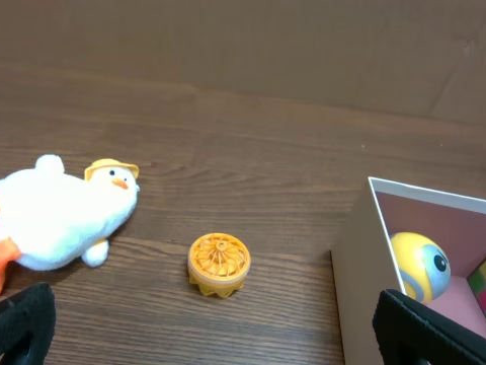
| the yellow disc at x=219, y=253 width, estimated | 5.0cm. |
